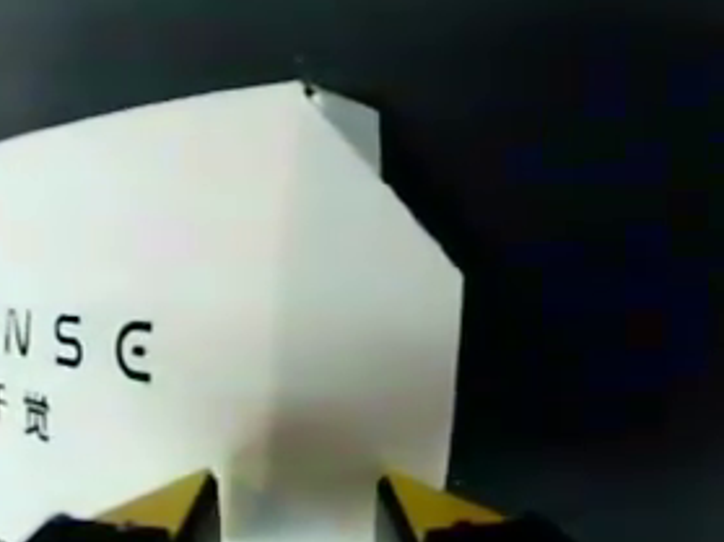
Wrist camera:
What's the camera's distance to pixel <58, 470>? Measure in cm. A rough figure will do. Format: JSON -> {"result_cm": 13}
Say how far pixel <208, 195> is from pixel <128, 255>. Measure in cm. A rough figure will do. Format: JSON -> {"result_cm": 3}
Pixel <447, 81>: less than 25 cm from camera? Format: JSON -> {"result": true}
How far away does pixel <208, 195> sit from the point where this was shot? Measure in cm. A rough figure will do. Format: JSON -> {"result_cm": 12}
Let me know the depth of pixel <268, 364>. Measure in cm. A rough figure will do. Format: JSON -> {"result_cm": 11}
